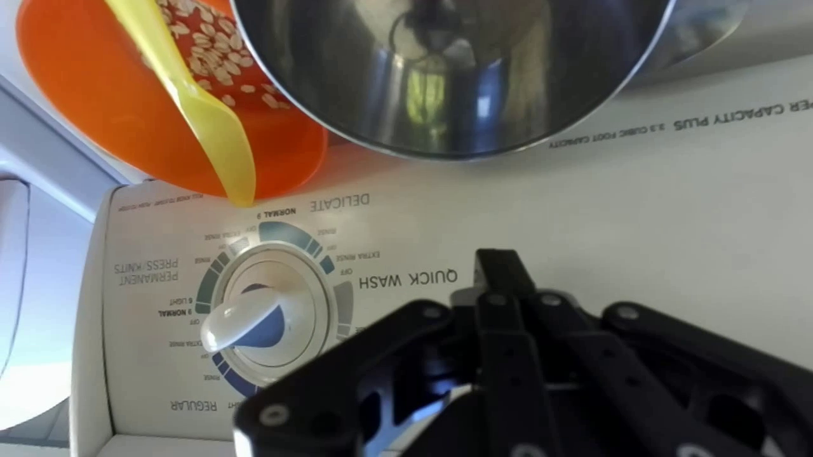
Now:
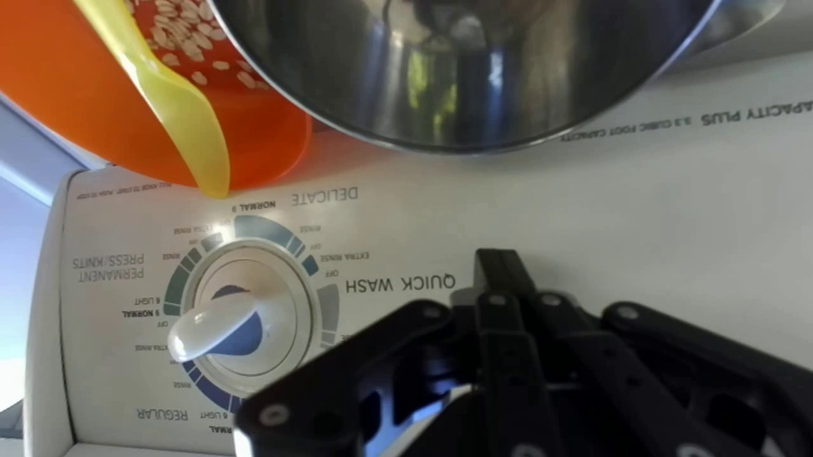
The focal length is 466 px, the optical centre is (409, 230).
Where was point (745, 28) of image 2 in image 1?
[710, 43]
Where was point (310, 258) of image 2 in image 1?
[327, 258]
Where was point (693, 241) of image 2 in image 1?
[670, 234]
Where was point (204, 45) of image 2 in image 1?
[233, 71]
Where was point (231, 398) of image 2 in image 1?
[256, 389]
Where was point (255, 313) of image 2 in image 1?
[278, 308]
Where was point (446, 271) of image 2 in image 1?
[449, 267]
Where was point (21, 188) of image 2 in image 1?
[67, 205]
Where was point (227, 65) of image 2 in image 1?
[253, 88]
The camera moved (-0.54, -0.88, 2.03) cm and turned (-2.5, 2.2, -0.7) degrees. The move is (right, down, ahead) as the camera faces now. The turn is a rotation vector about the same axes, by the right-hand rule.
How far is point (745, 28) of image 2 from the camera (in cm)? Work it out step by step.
In image 1: (710, 43)
Lens distortion: small
Without the rotation = (710, 43) rotated by (2.5, -2.2, 0.7) degrees = (693, 27)
Disparity in x = 693 - 745 = -52 px
Pixels from centre = 693 - 409 = 284 px
Depth = (focal length * move right - pixels from centre * move ahead) / disparity = (466 * (-0.54) - 284 * 2.03) / (-52) = (-251.64 - 576.52) / (-52) = -828.16 / (-52) = 15.9 cm
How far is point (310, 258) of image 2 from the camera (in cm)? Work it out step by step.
In image 1: (327, 258)
Lens distortion: small
Without the rotation = (327, 258) rotated by (2.5, -2.2, 0.7) degrees = (308, 237)
Disparity in y = 237 - 258 = -21 px
Pixels from centre = 237 - 230 = 7 px
Depth = (focal length * move down - pixels from centre * move ahead) / disparity = (466 * (-0.88) - 7 * 2.03) / (-21) = (-410.08 - 14.21) / (-21) = -424.29 / (-21) = 20.2 cm
